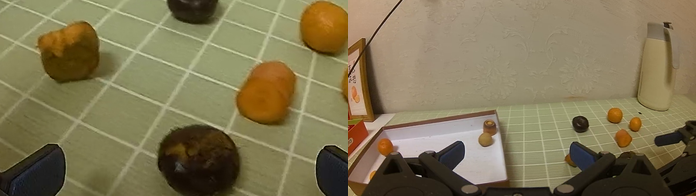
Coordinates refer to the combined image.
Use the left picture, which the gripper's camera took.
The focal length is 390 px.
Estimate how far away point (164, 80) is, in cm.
24.4
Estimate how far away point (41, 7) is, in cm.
28.8
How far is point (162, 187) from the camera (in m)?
0.18
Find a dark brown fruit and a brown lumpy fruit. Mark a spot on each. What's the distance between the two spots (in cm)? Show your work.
Dark brown fruit: pixel (198, 163), depth ≈ 17.4 cm
Brown lumpy fruit: pixel (69, 50), depth ≈ 21.3 cm
Difference in the image plane ≈ 8.8 cm
Depth difference = 21.3 − 17.4 = 3.9 cm
Straight-line distance = √(difference in the image plane² + depth difference²) = √(8.8² + 3.9²) = 9.6 cm
